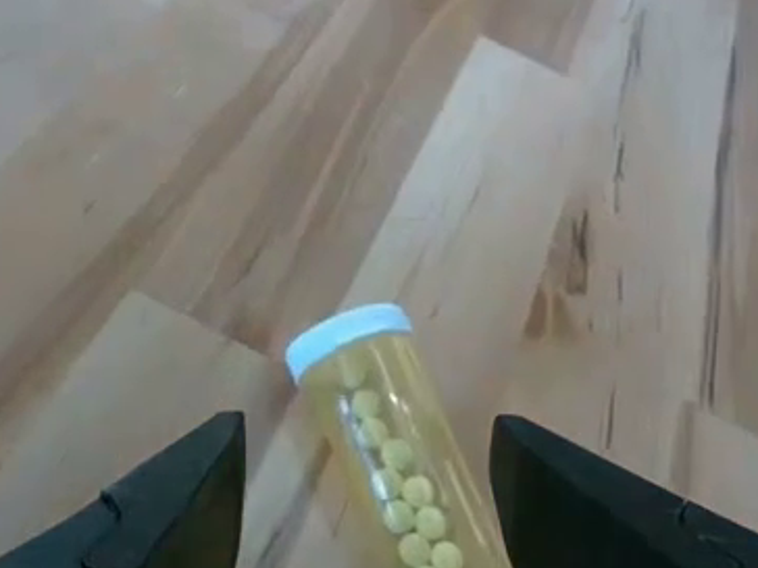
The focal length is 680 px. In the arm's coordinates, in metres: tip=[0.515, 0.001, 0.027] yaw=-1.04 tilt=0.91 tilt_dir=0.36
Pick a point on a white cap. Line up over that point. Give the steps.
White cap: at (367, 321)
Where the gripper would land: (332, 510)
Error right in the image ≈ 0.002 m
Error up in the image ≈ 0.033 m
Image right, in the arm's axes = (cos(yaw), sin(yaw)) = (cos(-1.04), sin(-1.04)) = (0.506, -0.862)
Image up, in the arm's axes = (-sin(yaw), cos(yaw)) = (0.862, 0.506)
Move = error right × image right + error up × image up = 0.002 × (0.506, -0.862) + 0.033 × (0.862, 0.506) = (0.029, 0.015) m
New position = tip + move = (0.515, 0.001) + (0.029, 0.015) = (0.544, 0.016) m
Distance to move = √(0.029² + 0.015²) = 0.033 m
Lined up to begin with (within 0.02 m)? 0.033 ≥ 0.02, so no
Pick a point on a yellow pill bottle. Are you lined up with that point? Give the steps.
Yellow pill bottle: at (367, 390)
Where the gripper would land: (332, 510)
Error right in the image ≈ 0.004 m
Error up in the image ≈ 0.021 m
Image right, in the arm's axes = (cos(yaw), sin(yaw)) = (cos(-1.04), sin(-1.04)) = (0.506, -0.862)
Image up, in the arm's axes = (-sin(yaw), cos(yaw)) = (0.862, 0.506)
Move = error right × image right + error up × image up = 0.004 × (0.506, -0.862) + 0.021 × (0.862, 0.506) = (0.020, 0.007) m
New position = tip + move = (0.515, 0.001) + (0.020, 0.007) = (0.535, 0.008) m
Distance to move = √(0.020² + 0.007²) = 0.021 m
Lined up (within 0.02 m)? 0.021 ≥ 0.02, so no
